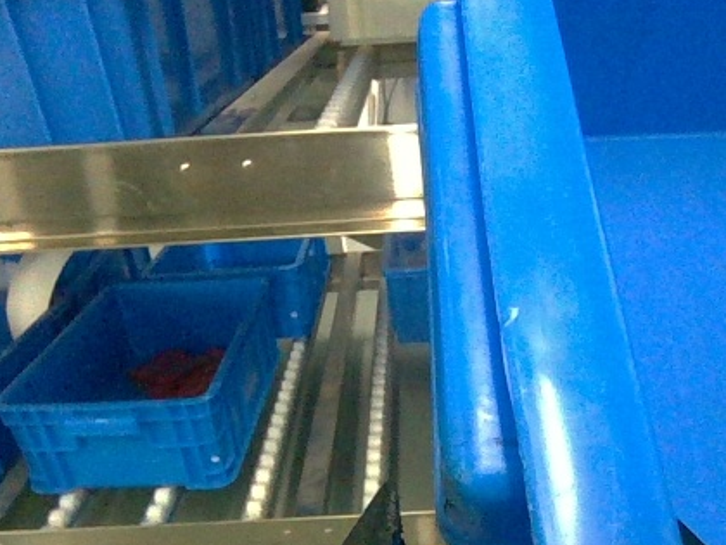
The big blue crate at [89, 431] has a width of 15.8 inches.
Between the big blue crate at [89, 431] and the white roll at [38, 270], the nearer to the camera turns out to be the big blue crate.
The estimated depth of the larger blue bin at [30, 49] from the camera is 23.6 inches.
